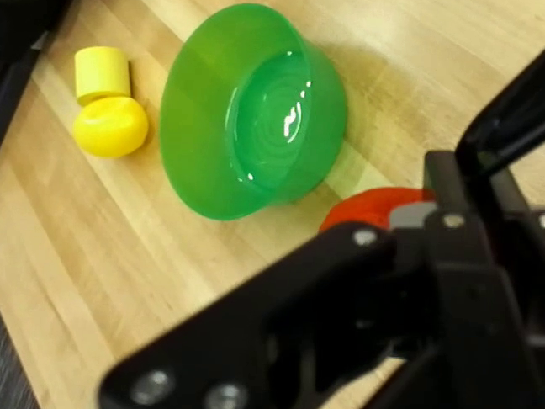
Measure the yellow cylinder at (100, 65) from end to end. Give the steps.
Actual span: about 3.9 cm
Opposite edges: (98, 46), (104, 97)
Span in pixels = sqrt((104 - 98)^2 + (97 - 46)^2) = 51 px
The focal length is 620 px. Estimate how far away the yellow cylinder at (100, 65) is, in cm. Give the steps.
Distance from the camera = focal length * actual span / span in pixels = 620 * 3.9 / 51 = 47.4 cm
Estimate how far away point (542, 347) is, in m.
0.093
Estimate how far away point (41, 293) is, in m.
0.514
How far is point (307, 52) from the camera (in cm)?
31.8
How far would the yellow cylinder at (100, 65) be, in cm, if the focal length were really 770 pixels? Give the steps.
Distance from the camera = focal length * actual span / span in pixels = 770 * 3.9 / 51 = 58.9 cm
